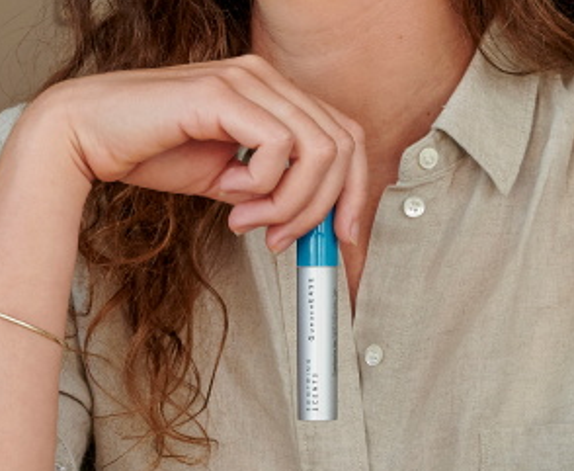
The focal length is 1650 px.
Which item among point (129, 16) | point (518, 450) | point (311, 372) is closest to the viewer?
point (311, 372)

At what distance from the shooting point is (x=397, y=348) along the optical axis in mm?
1353

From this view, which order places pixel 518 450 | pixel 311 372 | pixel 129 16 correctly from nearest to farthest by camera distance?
1. pixel 311 372
2. pixel 518 450
3. pixel 129 16

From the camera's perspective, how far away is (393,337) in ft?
4.45

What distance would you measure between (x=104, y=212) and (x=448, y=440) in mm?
358

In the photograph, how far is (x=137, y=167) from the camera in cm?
122

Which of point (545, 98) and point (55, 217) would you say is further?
point (545, 98)

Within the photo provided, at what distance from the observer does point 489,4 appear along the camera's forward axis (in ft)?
4.79

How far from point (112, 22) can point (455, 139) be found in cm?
39

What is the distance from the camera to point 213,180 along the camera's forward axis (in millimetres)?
1224

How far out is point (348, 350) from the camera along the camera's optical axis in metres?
1.34

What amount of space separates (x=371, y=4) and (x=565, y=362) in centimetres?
36

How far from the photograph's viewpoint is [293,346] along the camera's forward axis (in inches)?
54.8

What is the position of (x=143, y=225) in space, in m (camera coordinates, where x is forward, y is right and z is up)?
(1.42, -0.12, 0.01)

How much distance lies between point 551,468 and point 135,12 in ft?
1.93

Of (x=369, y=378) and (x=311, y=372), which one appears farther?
(x=369, y=378)

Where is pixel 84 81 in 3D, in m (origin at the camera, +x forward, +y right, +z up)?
(1.23, -0.15, 0.11)

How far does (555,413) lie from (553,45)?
0.32 m

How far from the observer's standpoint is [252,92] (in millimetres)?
1165

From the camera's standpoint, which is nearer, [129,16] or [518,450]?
[518,450]

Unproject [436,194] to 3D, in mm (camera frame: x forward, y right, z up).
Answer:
(1380, 125, 34)

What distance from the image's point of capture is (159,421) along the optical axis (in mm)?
1369

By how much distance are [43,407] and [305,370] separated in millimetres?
198
